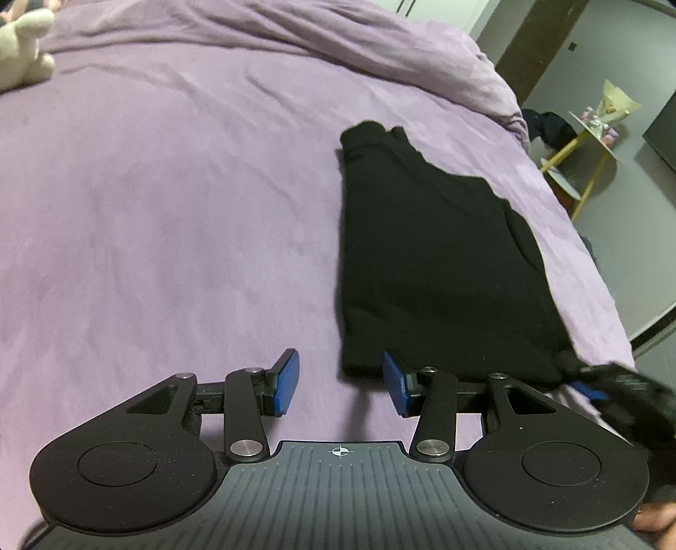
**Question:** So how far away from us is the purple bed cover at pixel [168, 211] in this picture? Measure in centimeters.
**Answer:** 21.0 cm

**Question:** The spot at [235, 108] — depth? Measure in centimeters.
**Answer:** 33.0 cm

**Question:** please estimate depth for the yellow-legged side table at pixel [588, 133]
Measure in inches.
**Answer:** 51.6 in

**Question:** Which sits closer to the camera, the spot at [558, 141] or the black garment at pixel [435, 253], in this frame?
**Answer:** The black garment at pixel [435, 253]

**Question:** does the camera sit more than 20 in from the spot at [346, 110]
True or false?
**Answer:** False

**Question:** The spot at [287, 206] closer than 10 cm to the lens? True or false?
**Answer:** False

